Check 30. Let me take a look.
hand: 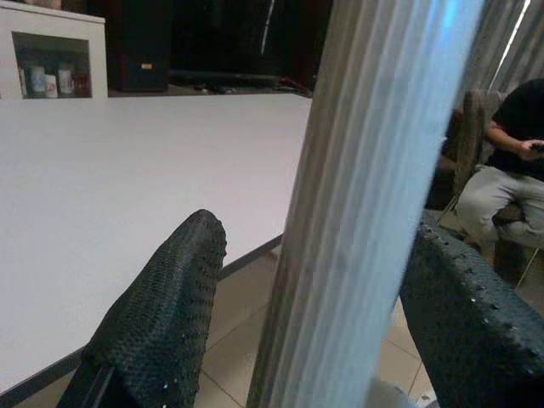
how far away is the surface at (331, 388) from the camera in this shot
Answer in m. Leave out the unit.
0.072
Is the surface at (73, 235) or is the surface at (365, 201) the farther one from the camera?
surface at (73, 235)
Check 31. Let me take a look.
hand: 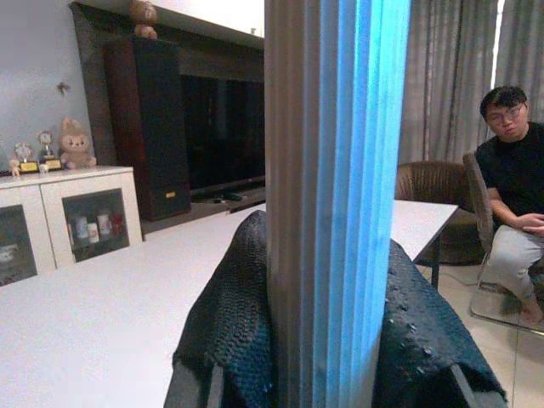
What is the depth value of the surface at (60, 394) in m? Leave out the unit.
0.423
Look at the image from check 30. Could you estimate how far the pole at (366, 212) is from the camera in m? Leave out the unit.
0.064
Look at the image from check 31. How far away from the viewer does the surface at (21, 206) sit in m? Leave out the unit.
1.065
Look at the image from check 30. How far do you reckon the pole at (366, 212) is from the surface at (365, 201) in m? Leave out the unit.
0.002
